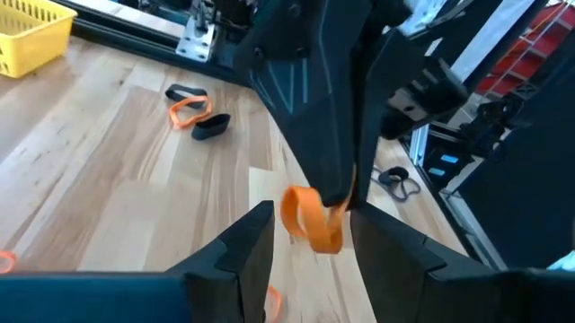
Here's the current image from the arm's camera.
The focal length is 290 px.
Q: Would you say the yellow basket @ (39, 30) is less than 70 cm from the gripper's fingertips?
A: Yes.
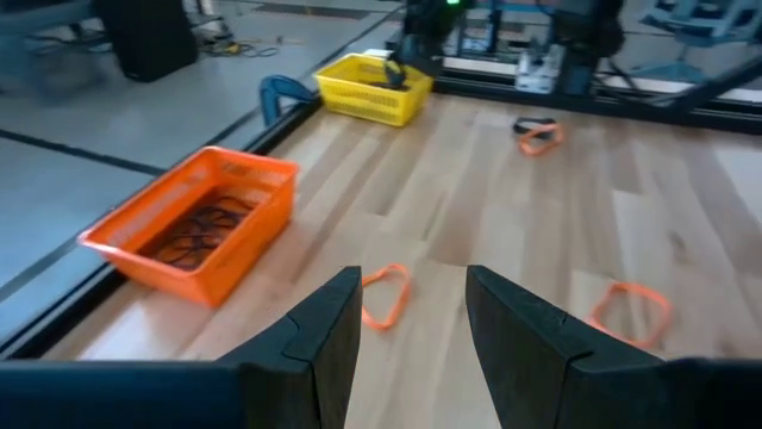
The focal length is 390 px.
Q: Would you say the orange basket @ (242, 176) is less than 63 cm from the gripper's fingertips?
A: Yes.
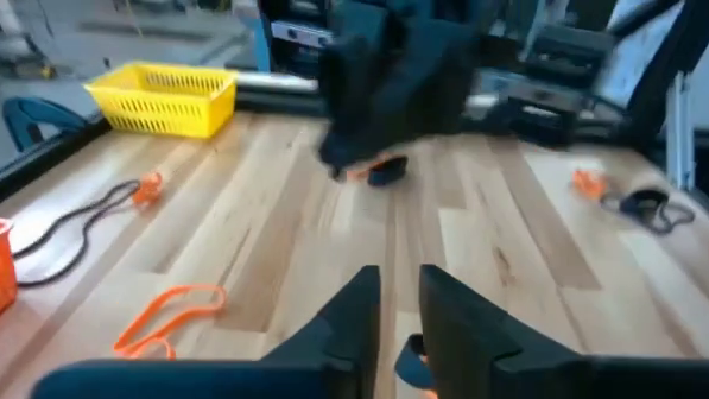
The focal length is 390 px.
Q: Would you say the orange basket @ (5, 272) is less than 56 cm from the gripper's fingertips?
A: Yes.
